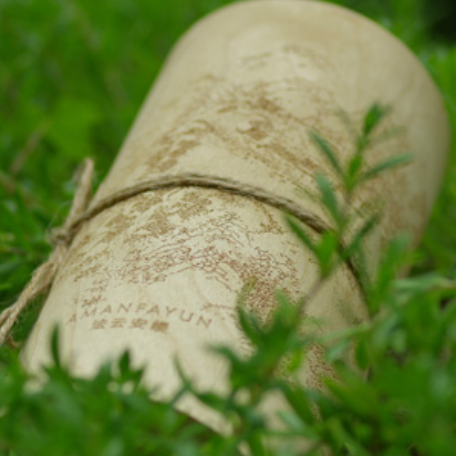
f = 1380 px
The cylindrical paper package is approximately 78 millimetres in width.
